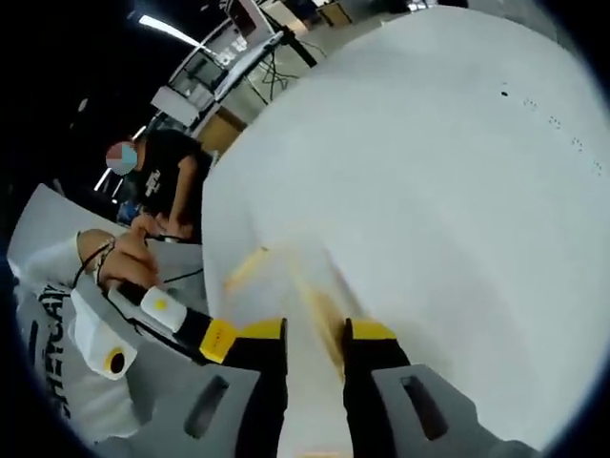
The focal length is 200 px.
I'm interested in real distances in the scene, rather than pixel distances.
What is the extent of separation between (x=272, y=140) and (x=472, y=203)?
37.5 cm

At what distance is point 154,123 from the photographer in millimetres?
3046

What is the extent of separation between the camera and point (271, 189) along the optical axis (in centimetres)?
32.0

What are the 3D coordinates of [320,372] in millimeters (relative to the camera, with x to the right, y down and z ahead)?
(8, 144, 171)

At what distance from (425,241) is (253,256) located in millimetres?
232

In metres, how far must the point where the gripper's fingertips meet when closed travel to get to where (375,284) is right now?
0.067

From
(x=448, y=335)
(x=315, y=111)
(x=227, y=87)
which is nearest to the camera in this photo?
(x=448, y=335)

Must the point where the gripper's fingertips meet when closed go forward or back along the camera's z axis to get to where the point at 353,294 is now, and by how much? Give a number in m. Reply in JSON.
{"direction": "forward", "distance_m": 0.057}

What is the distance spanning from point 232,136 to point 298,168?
1.779m

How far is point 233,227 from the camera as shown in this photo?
1.169ft

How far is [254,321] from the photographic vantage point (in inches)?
9.73

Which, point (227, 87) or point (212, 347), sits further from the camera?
point (227, 87)

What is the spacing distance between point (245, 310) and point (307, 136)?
29.3 centimetres

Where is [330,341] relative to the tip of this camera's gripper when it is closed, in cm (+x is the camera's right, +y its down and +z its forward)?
(0.6, 5.2, 5.2)

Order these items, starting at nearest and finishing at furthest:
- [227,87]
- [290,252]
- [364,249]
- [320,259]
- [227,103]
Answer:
1. [364,249]
2. [320,259]
3. [290,252]
4. [227,87]
5. [227,103]

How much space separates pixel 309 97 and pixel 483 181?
38.3 centimetres

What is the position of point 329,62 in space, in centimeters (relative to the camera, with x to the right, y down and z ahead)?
(4.5, -47.0, 41.1)

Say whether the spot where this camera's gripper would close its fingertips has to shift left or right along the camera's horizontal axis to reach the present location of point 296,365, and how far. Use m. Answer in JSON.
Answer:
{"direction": "left", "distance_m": 0.029}

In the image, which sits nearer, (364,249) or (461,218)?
(461,218)

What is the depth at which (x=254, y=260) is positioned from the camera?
287 millimetres

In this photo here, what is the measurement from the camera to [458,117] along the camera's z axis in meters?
0.167

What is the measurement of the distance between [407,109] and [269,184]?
0.812 feet

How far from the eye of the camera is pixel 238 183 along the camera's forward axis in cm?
40.5

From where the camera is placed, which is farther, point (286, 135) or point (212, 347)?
point (286, 135)

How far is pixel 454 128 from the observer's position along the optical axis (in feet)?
0.553

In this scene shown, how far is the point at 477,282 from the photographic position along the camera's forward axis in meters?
0.121

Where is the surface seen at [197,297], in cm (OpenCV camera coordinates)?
(-24.6, 13.8, 36.6)
